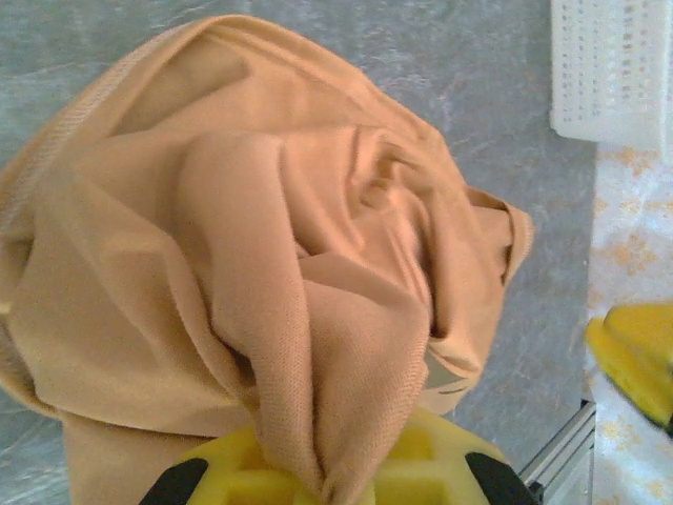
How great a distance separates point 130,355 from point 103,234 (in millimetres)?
37

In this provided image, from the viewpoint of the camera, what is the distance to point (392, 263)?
196 mm

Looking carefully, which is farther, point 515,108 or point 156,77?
point 515,108

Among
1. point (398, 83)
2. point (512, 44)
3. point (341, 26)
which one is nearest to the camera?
point (341, 26)

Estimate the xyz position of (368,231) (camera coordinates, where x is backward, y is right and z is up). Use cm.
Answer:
(-20.1, 1.8, 1.0)

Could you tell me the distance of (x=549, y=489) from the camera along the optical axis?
559 millimetres

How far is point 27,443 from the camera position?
16.2cm

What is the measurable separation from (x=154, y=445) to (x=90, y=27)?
0.16 meters

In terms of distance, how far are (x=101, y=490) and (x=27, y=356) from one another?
0.183ft

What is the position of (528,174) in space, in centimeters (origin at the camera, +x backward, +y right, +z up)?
(-42.3, 20.3, 8.2)

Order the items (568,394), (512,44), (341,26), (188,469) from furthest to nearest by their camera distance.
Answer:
1. (568,394)
2. (512,44)
3. (341,26)
4. (188,469)

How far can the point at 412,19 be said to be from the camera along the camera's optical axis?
11.23 inches

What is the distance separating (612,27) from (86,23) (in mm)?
413

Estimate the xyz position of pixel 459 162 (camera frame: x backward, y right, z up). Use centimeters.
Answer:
(-33.8, 10.5, 7.5)

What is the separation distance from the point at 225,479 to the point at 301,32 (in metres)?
0.23

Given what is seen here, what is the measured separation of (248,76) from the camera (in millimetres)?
190

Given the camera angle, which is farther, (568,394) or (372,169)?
(568,394)

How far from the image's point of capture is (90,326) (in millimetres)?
129

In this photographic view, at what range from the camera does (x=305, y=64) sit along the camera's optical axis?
0.22 m

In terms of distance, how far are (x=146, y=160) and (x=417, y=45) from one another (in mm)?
226

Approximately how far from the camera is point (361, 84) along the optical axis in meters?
0.24

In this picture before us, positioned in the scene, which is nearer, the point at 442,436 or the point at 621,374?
the point at 442,436

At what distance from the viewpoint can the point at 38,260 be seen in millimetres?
135
